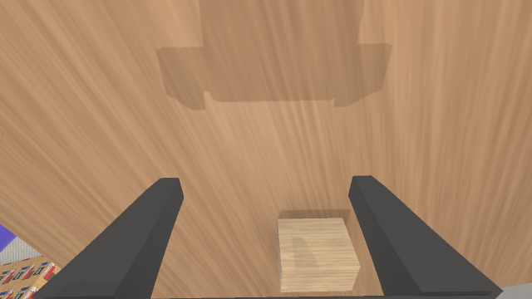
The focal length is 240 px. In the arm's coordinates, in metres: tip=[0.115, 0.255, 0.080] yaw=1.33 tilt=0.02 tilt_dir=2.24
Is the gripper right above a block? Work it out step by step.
Block: at (315, 255)
Where the gripper would land: (264, 125)
Error right in the image ≈ 0.036 m
Error up in the image ≈ -0.090 m
Image right, in the arm's axes = (cos(yaw), sin(yaw)) = (cos(1.33), sin(1.33)) = (0.238, 0.971)
Image up, in the arm's axes = (-sin(yaw), cos(yaw)) = (-0.971, 0.238)
Move = error right × image right + error up × image up = 0.036 × (0.238, 0.971) + (-0.090) × (-0.971, 0.238) = (0.096, 0.014) m
Target = tip + move = (0.115, 0.255) + (0.096, 0.014) = (0.211, 0.269) m
Length of the move = √(0.096² + 0.014²) = 0.097 m
Lined up (within 0.02 m)? 0.097 ≥ 0.02, so no
